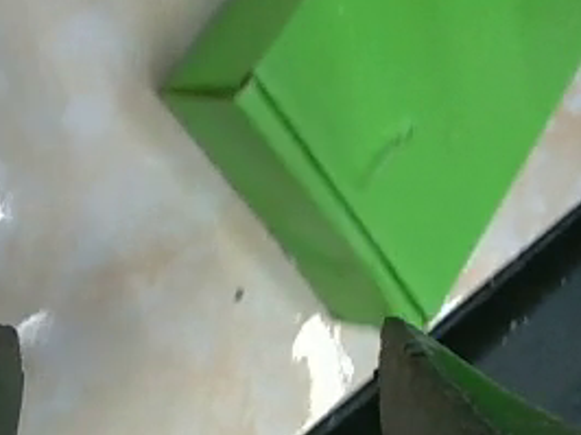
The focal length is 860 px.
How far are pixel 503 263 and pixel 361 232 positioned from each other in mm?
104

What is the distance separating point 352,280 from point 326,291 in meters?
0.015

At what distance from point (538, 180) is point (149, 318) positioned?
0.500ft

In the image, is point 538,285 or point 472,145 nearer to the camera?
point 472,145

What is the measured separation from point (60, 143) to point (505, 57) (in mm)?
110

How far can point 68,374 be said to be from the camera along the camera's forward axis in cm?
16.5

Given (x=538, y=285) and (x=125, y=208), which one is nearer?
(x=125, y=208)

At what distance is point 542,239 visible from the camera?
0.295 m

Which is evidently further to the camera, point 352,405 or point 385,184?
point 352,405

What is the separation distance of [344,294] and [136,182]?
60 millimetres

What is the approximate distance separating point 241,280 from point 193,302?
14 mm

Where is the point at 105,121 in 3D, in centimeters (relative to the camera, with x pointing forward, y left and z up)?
(16.4, 3.6, 1.9)

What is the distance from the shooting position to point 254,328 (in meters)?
0.200

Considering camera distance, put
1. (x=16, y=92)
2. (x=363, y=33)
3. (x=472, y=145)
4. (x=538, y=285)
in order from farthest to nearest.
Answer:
1. (x=538, y=285)
2. (x=472, y=145)
3. (x=363, y=33)
4. (x=16, y=92)

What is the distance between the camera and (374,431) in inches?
9.41

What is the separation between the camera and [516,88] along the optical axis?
0.215 metres

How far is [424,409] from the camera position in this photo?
120mm

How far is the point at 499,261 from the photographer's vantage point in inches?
10.64

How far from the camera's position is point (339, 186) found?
0.574 ft

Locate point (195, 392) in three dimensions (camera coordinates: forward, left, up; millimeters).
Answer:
(190, 22, -39)

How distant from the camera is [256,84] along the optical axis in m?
0.155

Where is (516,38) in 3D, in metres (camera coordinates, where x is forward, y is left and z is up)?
(0.212, -0.053, 0.043)

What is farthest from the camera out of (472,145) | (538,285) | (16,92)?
(538,285)
